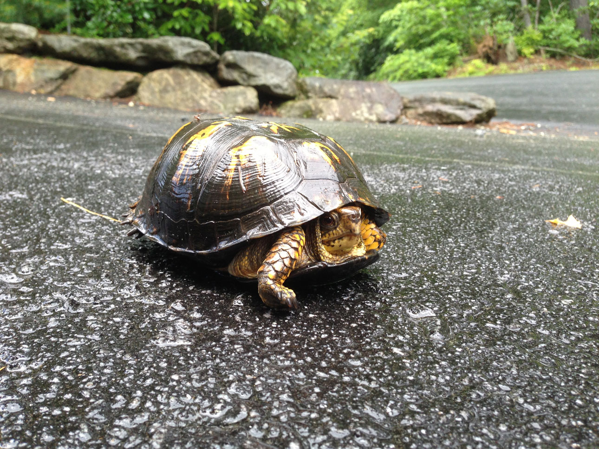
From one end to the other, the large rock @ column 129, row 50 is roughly 1.00 m.
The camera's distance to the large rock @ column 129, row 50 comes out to 3.00 m.
